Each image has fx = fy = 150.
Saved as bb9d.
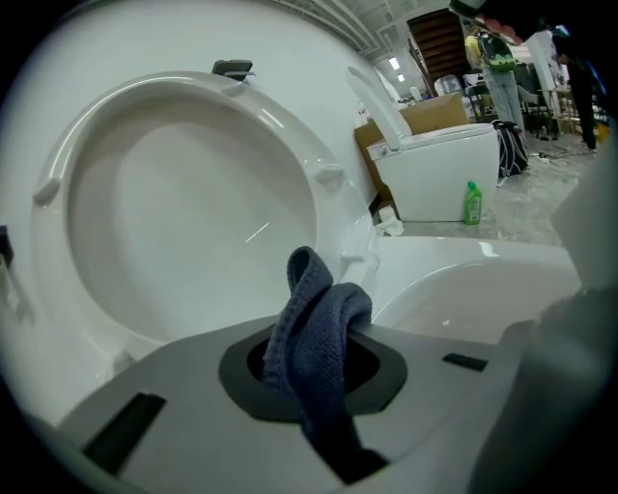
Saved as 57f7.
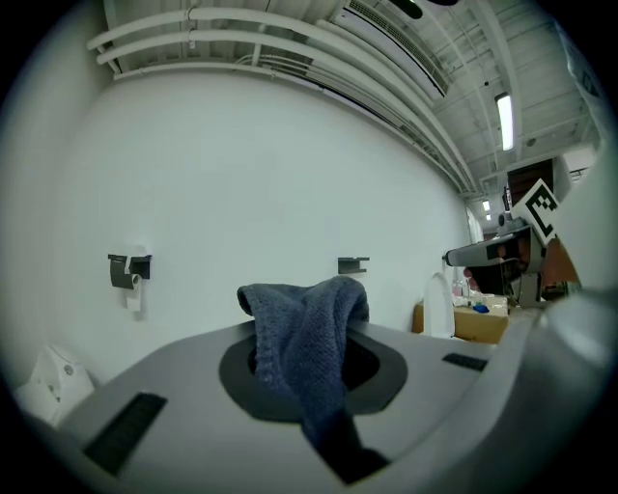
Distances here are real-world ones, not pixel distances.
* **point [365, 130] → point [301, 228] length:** 122.0 cm
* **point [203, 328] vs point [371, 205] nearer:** point [203, 328]
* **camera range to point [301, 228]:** 76.2 cm
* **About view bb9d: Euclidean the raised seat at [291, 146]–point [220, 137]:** 9.8 cm
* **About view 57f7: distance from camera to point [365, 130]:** 113.4 cm
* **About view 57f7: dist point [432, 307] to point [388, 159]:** 133.9 cm
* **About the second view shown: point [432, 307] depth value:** 73.6 cm
